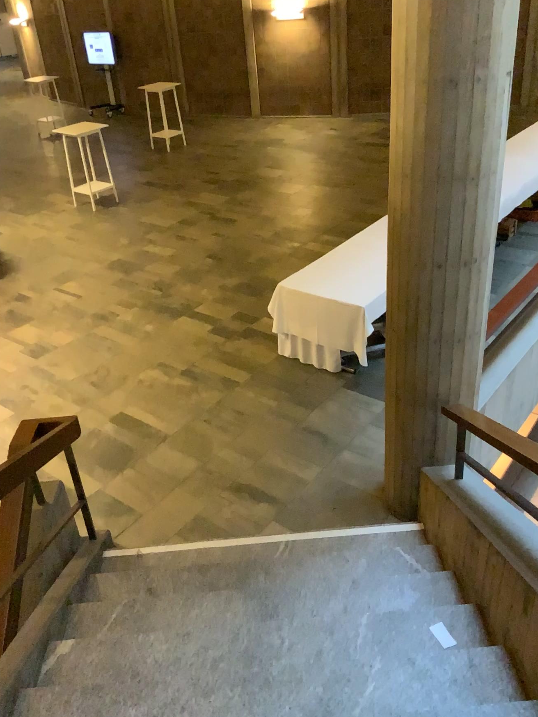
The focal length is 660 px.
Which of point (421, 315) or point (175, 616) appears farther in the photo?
point (421, 315)

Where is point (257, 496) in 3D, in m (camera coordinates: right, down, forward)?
(-0.08, 0.94, 4.48)

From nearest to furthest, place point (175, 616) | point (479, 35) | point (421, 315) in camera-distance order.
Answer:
point (479, 35) < point (175, 616) < point (421, 315)

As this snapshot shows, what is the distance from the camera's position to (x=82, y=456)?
4991 mm

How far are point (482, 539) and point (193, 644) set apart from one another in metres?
1.33

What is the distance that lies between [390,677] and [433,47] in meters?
2.53

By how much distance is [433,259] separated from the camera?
3.22 m

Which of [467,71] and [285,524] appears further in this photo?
[285,524]

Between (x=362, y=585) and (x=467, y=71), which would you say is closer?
(x=467, y=71)

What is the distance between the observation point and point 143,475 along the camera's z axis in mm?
4798

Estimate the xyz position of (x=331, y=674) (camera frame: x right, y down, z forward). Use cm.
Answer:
(24, 122, 257)

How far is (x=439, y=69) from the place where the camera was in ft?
9.02

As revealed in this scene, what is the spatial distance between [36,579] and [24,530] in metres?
0.52

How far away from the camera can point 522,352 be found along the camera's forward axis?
4.77 metres

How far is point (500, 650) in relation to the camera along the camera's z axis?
2.60 meters

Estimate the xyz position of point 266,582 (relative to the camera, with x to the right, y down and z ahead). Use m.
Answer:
(-0.01, 1.15, 3.39)

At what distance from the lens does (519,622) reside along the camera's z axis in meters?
2.41

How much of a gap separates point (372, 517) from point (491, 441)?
1555 mm

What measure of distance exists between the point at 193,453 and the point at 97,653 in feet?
7.13

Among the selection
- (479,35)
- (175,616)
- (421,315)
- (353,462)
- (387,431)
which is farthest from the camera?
(353,462)

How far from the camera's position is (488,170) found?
3000mm

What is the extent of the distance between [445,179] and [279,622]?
2.15 metres

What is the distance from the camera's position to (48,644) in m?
3.01
